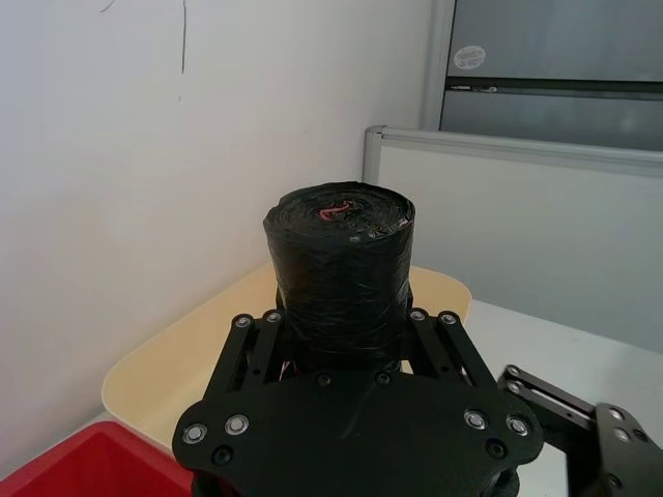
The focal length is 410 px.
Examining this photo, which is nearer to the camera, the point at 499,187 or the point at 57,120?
the point at 57,120

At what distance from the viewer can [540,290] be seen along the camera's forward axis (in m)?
0.630

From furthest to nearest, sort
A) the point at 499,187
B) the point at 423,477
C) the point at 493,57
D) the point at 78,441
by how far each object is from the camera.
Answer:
the point at 493,57, the point at 499,187, the point at 78,441, the point at 423,477

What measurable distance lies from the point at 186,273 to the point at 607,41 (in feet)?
2.437

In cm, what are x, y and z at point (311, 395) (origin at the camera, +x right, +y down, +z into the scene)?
(-0.7, 4.6, 12.3)

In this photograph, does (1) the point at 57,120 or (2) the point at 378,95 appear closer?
(1) the point at 57,120

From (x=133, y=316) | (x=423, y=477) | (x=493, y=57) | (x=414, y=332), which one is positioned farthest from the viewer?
(x=493, y=57)

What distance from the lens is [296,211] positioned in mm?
143

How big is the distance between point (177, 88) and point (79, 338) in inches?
8.86

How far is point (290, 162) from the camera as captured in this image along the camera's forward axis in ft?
1.702

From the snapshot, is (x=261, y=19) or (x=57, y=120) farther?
(x=261, y=19)

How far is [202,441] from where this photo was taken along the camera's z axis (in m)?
0.109

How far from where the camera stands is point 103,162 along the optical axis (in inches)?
12.15

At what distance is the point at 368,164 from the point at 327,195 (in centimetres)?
56.7

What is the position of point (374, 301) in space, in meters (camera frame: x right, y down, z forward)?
(0.014, 0.020, 0.138)

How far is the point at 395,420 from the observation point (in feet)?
0.374

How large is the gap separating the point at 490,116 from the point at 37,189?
0.753 metres

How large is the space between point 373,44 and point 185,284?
446mm

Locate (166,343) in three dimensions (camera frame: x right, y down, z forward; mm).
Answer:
(-157, 95, 383)

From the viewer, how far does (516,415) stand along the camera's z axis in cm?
11.5

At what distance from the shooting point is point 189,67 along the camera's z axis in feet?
1.143

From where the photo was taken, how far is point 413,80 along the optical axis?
79.1 cm

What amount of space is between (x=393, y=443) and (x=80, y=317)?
31.7cm
